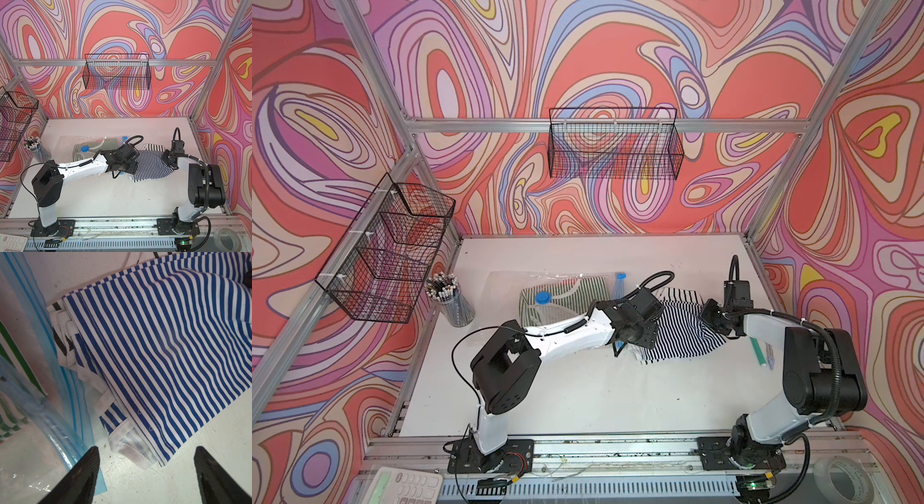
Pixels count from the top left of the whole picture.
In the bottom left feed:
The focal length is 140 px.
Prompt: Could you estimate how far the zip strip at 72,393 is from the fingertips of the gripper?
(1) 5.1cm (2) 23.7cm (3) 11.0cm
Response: 3

